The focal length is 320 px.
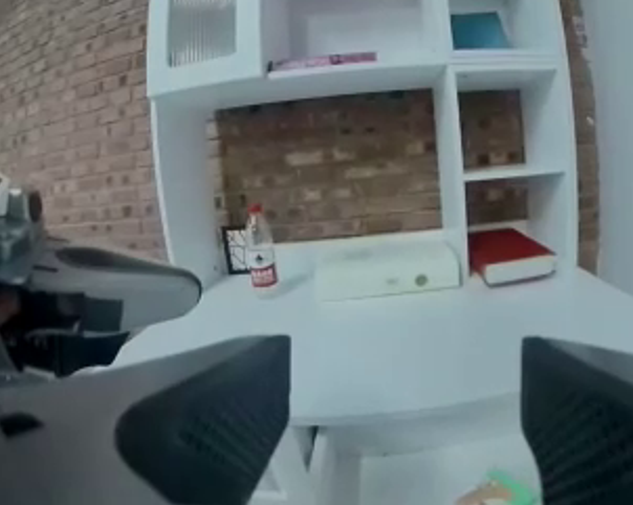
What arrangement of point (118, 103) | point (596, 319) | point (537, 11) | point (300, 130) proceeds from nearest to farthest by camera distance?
1. point (596, 319)
2. point (537, 11)
3. point (300, 130)
4. point (118, 103)

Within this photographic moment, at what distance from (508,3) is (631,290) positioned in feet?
3.29

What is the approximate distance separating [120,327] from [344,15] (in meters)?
0.94

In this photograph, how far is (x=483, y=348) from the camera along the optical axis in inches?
17.90

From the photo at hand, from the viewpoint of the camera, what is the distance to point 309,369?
50.8 centimetres

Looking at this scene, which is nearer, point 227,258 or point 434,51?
point 434,51

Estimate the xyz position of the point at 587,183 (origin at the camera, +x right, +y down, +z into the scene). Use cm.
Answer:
(92.2, -20.4, 81.5)

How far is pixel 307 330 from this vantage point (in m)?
0.63

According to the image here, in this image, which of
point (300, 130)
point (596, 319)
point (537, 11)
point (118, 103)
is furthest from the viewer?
point (118, 103)

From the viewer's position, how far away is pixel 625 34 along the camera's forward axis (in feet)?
1.59

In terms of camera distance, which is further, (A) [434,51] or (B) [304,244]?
(B) [304,244]

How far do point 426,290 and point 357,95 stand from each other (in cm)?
61.2

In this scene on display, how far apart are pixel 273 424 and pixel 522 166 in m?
0.81

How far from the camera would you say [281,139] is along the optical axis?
965mm

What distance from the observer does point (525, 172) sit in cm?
58.2

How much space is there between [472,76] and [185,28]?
68.9cm

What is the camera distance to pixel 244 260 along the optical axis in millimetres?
1000

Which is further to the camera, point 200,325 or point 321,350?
point 200,325

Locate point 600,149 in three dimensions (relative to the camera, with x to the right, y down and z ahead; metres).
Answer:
(0.948, -0.314, 0.755)

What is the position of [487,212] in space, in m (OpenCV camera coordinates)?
(0.544, -0.114, 0.913)

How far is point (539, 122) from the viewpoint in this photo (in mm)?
635

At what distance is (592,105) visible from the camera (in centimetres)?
73.2

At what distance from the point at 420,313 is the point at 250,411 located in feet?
1.88
